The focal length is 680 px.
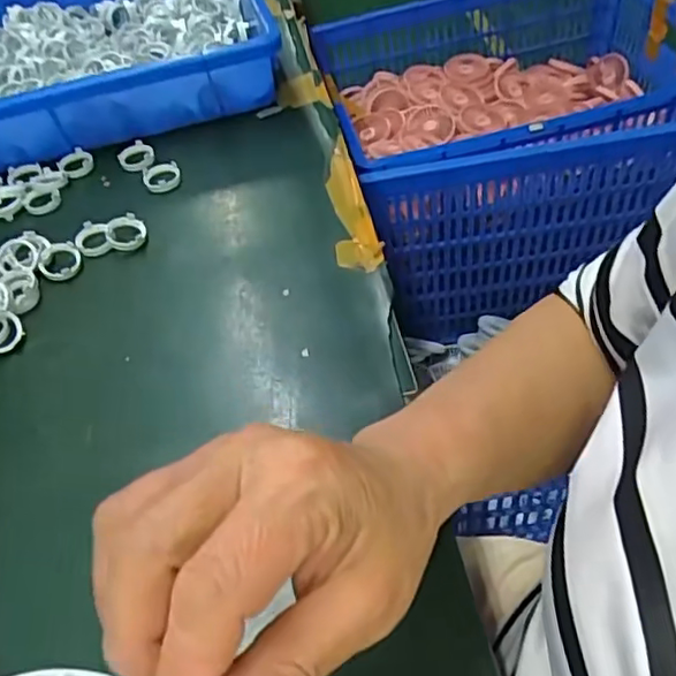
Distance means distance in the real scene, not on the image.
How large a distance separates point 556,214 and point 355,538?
3.332 ft

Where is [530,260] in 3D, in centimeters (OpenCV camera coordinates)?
(32.8, -13.2, 117.3)

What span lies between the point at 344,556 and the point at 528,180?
97.5 centimetres

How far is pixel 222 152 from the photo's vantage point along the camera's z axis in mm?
532

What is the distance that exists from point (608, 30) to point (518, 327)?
1.398 meters

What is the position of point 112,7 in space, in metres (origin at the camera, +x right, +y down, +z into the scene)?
(-0.206, -0.301, 0.617)

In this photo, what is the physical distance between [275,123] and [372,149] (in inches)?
26.79

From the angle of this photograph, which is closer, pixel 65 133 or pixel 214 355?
pixel 214 355

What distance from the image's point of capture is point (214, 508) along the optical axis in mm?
183

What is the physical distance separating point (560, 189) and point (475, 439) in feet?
2.971

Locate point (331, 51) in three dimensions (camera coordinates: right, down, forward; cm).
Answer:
(-1.3, -52.3, 124.2)

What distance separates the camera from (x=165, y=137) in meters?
0.530

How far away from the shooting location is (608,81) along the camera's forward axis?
142.0 cm

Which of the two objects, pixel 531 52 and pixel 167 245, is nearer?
pixel 167 245

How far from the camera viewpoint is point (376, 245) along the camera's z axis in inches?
17.57

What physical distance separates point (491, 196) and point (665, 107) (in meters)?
0.305

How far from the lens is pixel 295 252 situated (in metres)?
0.454

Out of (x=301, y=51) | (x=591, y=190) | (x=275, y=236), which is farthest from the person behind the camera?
(x=591, y=190)

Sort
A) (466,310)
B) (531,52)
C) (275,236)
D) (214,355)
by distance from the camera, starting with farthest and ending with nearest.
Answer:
(531,52) > (466,310) > (275,236) > (214,355)

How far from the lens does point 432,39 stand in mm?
1381

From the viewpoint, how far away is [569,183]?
1076 mm

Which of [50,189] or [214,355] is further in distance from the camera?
[50,189]

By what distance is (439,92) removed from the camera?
1310 mm
